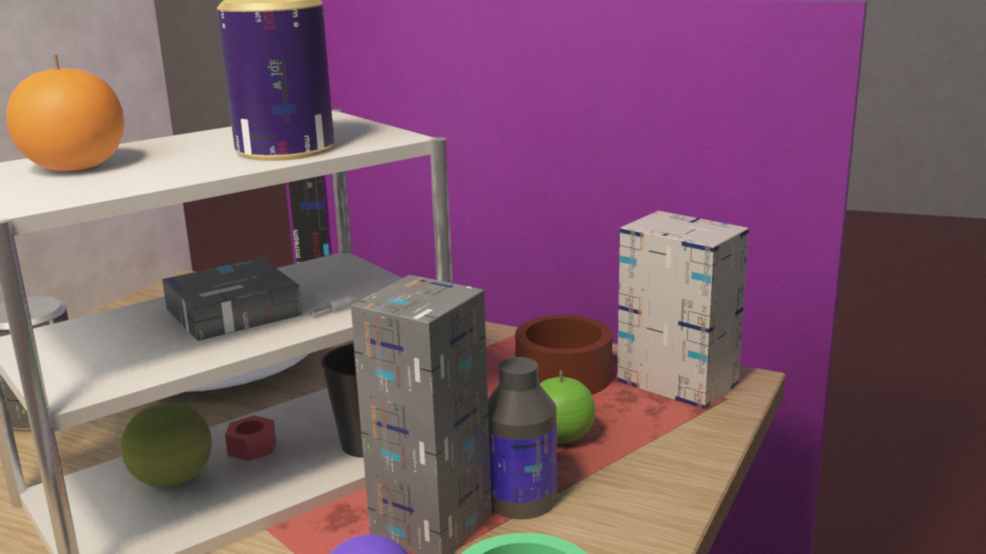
Euclidean distance the box at (231, 298) to the can at (276, 78) = 17.5 centimetres
the box at (231, 298) observed depth = 75.3 centimetres
point (592, 27) depth estimate = 122.7 centimetres
point (333, 551) distance to camera = 63.7 centimetres
